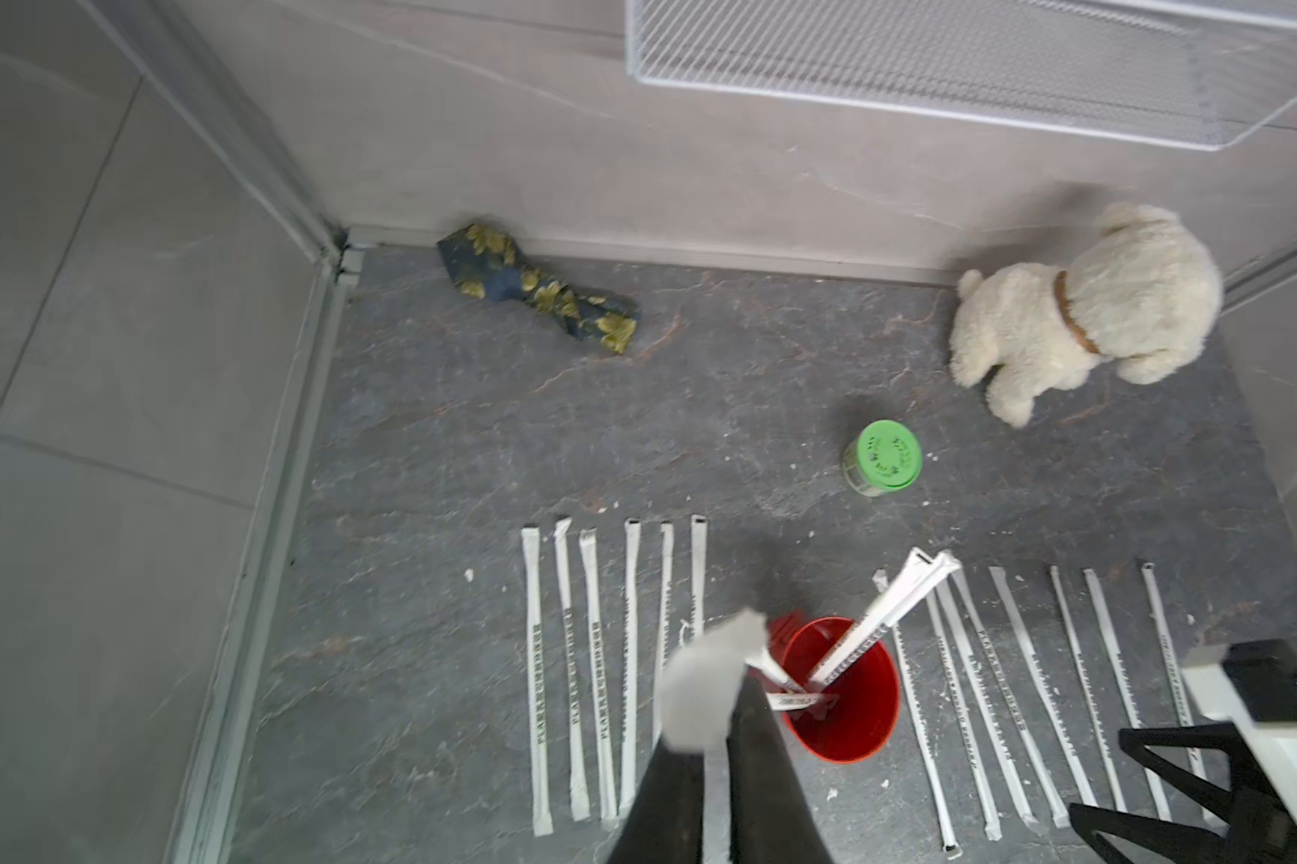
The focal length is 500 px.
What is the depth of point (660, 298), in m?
0.581
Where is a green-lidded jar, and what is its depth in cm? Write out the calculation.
Position in the image: (881, 457)
Opposite edges: (871, 423), (890, 492)
Size in pixels = sqrt((890 - 871)^2 + (492 - 423)^2) = 72 px
Actual size ≈ 6.8 cm
Depth = focal length * actual size / size in pixels = 500 * 6.8 / 72 = 47.2 cm
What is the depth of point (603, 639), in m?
0.463
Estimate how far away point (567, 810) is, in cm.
41.9
